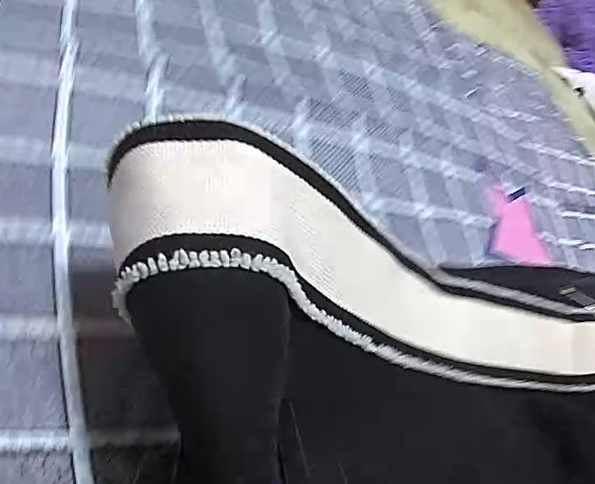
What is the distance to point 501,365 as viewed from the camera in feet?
0.745

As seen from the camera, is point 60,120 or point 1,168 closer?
point 1,168

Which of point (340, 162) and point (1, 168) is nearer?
point (1, 168)

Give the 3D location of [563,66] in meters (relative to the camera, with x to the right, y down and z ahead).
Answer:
(0.658, -0.436, 1.067)

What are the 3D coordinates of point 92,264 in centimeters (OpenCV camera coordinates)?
(-7.2, 0.7, 16.8)

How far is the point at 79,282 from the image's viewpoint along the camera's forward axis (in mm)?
162

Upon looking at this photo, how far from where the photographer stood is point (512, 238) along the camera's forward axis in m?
0.355

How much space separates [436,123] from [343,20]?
0.421 ft

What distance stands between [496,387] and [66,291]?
0.191 m

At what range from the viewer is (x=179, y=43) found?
25.6 cm

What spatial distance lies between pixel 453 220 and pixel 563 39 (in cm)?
119.4

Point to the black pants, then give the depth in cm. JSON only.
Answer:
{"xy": [450, 438], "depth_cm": 19.6}

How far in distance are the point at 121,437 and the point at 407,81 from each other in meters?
0.339

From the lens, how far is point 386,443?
0.601 feet

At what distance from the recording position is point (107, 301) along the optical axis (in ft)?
0.535

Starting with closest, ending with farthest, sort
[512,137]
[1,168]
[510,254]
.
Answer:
[1,168] → [510,254] → [512,137]

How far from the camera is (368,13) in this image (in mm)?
454

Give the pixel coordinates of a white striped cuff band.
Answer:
(244,200)

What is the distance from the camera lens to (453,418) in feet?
0.663
